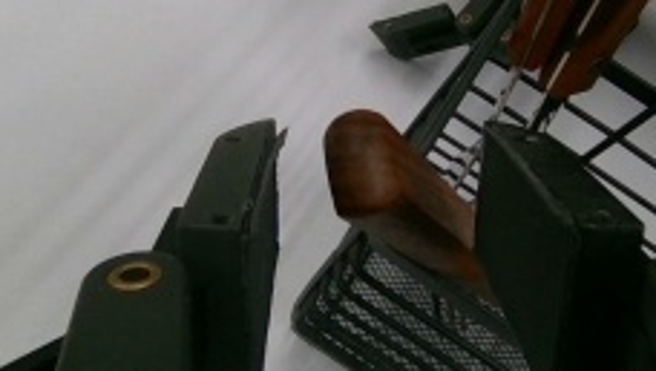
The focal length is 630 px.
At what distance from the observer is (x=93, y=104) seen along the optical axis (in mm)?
258

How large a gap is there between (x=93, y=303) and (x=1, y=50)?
23.2cm

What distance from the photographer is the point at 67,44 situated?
0.265m

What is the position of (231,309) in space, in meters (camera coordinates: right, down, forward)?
(-0.011, 0.014, 0.075)

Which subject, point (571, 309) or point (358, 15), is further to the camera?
point (358, 15)

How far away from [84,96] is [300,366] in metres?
0.141

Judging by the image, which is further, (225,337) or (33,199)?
(33,199)

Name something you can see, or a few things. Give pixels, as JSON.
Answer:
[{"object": "brown wooden handle", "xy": [392, 188]}]

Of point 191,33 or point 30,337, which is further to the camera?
point 191,33

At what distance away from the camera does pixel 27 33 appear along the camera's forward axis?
0.860 feet

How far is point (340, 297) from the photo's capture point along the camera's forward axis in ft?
0.761

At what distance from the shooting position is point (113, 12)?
27.5cm

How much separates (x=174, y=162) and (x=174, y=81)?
3.8cm

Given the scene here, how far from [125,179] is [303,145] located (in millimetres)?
76

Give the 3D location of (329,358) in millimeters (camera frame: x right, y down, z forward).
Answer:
(1, 66, 245)

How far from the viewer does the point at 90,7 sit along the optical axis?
27.3 cm

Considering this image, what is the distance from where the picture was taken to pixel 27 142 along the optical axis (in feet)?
0.809

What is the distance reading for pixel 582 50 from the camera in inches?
5.91
